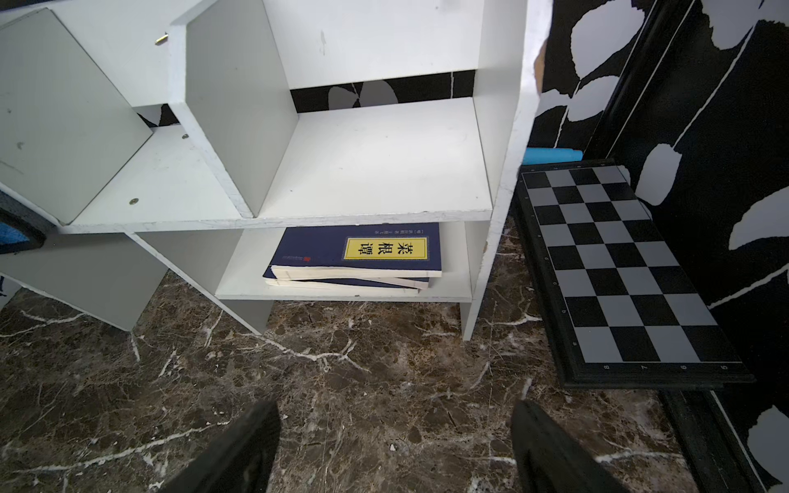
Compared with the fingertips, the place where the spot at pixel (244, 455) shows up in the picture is lower.
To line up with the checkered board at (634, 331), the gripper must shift right.
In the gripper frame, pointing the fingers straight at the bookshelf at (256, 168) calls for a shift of 110 millimeters left and 46 millimeters up.
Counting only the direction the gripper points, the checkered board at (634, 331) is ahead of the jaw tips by 200 millimeters.
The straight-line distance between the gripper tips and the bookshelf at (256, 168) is 203 millimeters.
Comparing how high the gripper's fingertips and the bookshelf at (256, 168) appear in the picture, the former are lower.
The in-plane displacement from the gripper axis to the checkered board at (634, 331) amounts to 293 millimeters right and 139 millimeters down.
